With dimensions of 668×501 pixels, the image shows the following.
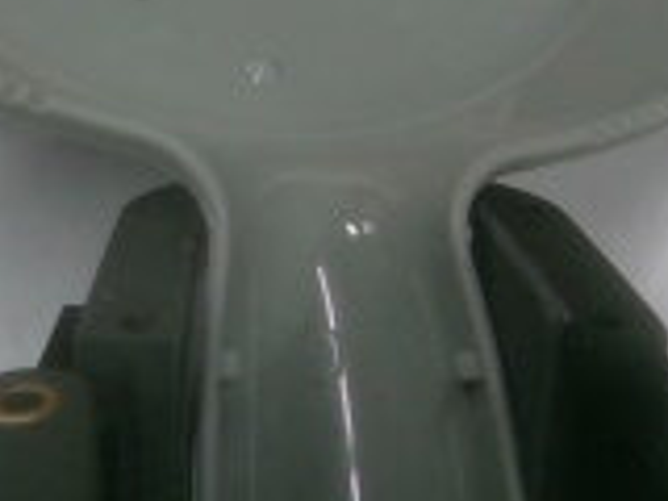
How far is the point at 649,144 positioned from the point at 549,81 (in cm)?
4.3

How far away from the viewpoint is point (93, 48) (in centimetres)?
11.9

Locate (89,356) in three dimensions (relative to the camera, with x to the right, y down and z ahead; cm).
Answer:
(-2.0, 0.9, 7.2)

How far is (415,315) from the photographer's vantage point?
8.6 centimetres

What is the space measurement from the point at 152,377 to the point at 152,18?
69 mm

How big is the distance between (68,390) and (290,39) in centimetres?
7.6

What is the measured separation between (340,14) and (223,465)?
0.264 ft

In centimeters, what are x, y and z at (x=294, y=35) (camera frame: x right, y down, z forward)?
(-0.6, -3.1, 13.1)

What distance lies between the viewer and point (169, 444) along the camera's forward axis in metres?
0.072

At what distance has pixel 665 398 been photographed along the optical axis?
0.073 metres

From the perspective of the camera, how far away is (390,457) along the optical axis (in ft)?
0.252

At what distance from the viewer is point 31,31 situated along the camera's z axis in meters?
0.118

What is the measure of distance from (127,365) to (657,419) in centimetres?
4.1

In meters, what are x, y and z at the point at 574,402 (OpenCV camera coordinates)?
(0.019, 0.012, 0.076)

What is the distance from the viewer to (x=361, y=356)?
83mm

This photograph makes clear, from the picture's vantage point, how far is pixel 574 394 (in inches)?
3.00

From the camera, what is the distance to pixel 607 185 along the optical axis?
0.161 metres
